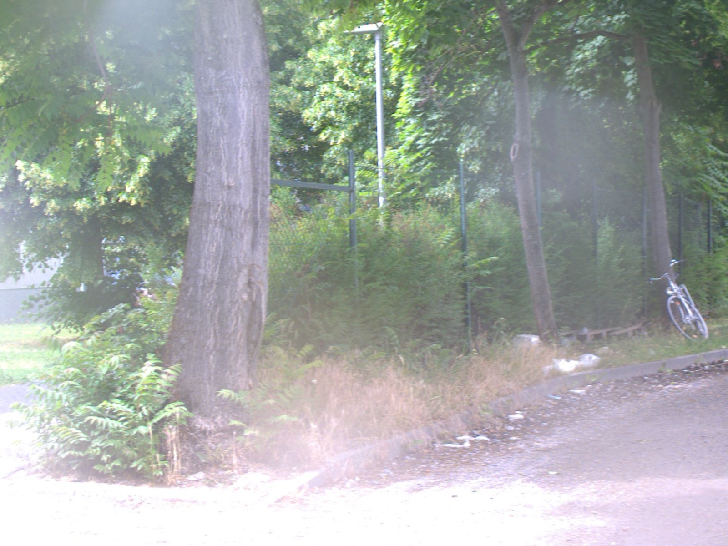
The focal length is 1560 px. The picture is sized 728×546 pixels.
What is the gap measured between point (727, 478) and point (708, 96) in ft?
51.2

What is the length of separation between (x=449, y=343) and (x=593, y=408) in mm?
1761

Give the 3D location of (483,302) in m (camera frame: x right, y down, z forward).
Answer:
(1.18, 0.29, 15.47)

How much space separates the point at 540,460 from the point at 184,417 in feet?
8.80

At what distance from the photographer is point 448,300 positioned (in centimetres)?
1432

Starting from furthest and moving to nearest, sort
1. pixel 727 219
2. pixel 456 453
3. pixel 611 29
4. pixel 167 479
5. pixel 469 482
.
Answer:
pixel 727 219 > pixel 611 29 > pixel 456 453 > pixel 469 482 > pixel 167 479

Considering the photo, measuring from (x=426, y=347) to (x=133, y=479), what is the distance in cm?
467

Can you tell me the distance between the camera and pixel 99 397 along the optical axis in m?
9.55

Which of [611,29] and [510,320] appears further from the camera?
[611,29]

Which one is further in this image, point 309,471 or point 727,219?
point 727,219

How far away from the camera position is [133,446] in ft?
30.4

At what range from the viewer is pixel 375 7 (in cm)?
1200

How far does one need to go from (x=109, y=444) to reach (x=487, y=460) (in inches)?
104

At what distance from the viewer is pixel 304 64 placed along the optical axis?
107 feet

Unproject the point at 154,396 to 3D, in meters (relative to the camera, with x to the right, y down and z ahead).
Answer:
(-1.29, 0.76, 9.57)

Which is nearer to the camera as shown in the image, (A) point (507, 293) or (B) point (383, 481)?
(B) point (383, 481)

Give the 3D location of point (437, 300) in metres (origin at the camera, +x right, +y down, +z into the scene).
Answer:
(0.67, 0.25, 14.13)

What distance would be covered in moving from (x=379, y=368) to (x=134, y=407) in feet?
6.20

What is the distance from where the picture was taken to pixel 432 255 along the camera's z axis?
561 inches

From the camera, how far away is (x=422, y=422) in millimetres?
10858

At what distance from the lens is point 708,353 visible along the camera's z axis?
669 inches

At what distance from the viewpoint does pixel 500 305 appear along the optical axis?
16.2 m

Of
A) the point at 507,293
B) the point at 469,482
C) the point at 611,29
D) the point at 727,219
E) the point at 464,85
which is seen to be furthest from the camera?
the point at 727,219
